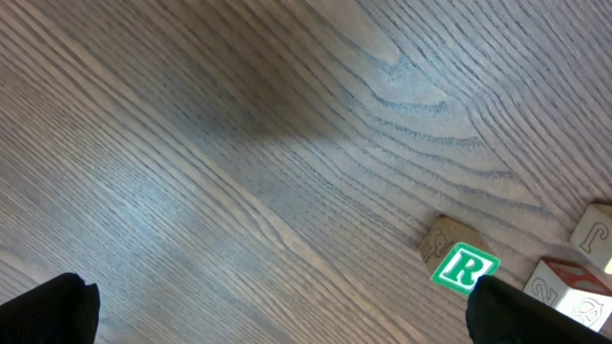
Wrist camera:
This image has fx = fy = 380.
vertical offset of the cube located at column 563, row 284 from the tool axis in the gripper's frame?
Move 91 millimeters down.
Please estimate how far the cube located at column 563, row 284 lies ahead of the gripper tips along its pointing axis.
Looks like 97 millimeters.
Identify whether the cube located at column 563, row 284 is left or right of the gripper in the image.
My answer: right.
